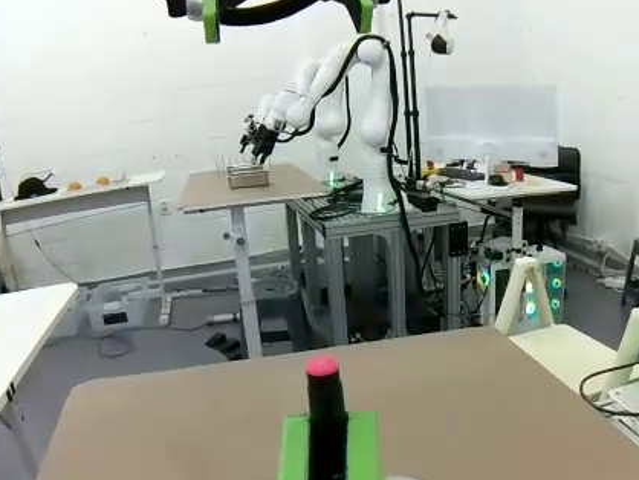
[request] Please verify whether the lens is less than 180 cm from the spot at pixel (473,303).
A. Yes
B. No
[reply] B.
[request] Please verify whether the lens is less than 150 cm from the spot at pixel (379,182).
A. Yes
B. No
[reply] B.
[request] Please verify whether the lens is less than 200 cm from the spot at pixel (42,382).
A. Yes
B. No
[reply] B.
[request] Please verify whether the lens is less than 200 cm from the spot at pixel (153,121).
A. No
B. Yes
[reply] A.
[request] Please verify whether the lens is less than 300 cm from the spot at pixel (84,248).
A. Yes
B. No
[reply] B.
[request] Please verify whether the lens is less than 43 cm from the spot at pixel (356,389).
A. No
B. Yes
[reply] A.
